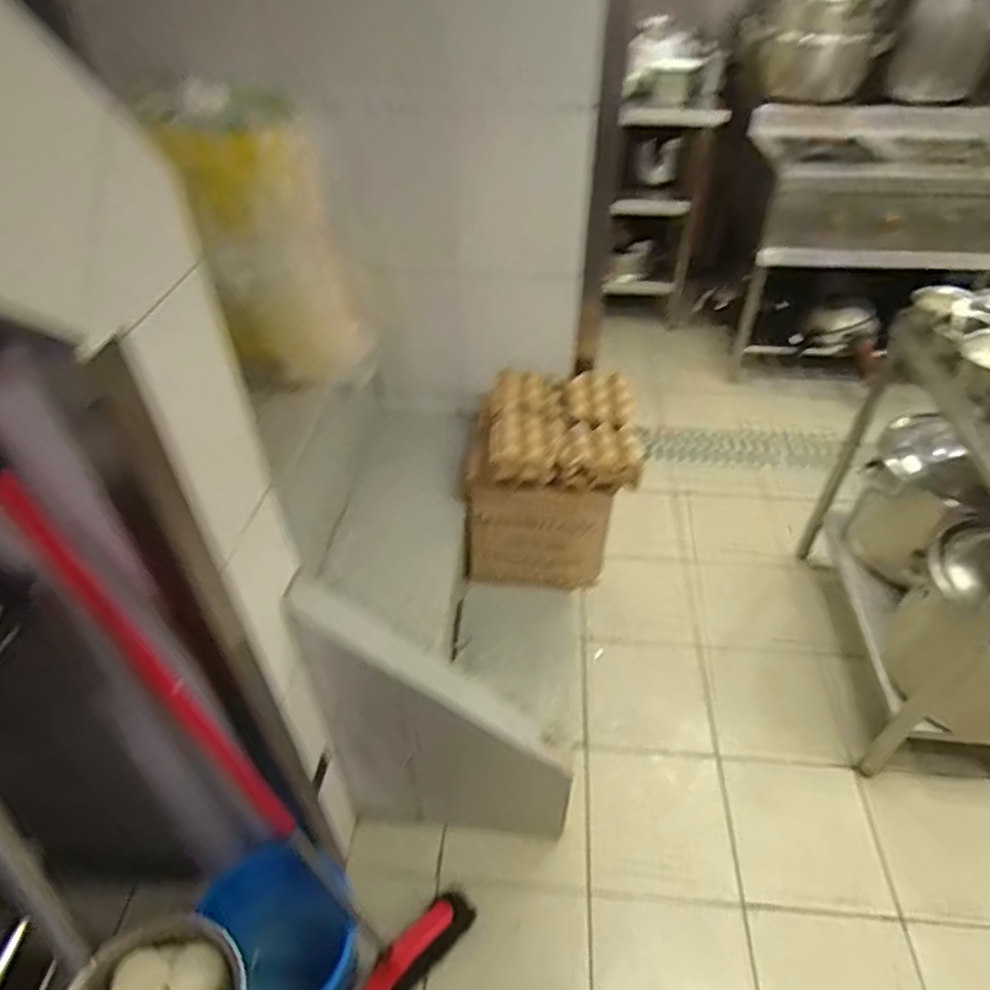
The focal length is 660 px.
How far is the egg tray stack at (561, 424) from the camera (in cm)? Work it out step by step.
Endpoints: (479, 431), (637, 431)
Real size: about 32.5 cm
Size in the image = 637 - 479 = 158 px
Depth = focal length * real size / size in the image = 660 * 32.5 / 158 = 135.8 cm
